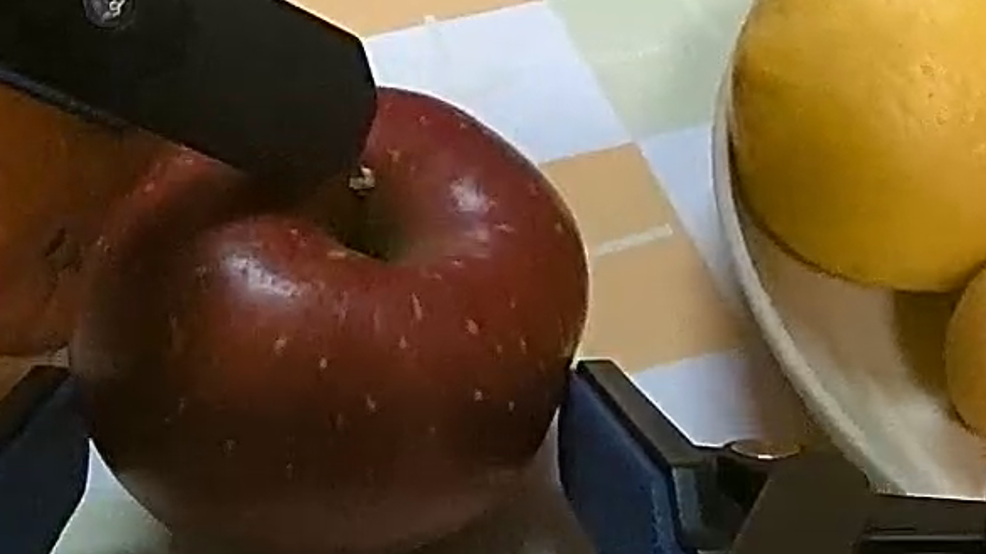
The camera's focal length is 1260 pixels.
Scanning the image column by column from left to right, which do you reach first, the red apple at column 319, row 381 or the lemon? the red apple
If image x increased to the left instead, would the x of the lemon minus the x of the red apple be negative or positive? negative
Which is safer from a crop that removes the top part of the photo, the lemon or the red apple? the red apple
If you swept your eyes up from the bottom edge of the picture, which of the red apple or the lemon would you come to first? the red apple
